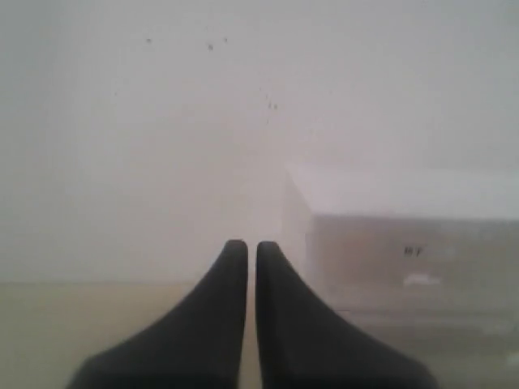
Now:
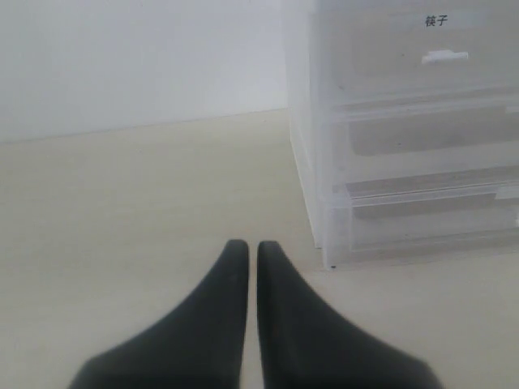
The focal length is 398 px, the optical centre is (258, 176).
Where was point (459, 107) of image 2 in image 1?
[448, 316]
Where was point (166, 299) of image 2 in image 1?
out of view
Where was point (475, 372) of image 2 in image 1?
out of view
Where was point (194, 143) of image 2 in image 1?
hidden
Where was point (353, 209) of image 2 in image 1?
out of view
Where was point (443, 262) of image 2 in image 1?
out of view
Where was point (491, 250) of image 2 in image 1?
out of view
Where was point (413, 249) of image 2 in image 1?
out of view
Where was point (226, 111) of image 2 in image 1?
hidden
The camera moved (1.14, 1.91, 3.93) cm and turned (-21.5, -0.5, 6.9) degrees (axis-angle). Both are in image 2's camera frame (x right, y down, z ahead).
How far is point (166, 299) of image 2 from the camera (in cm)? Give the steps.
Match in image 1: out of view, so can't triangulate
Estimated depth ≈ 36.5 cm
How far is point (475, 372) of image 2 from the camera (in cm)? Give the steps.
Match in image 1: out of view, so can't triangulate
Estimated depth ≈ 28.0 cm
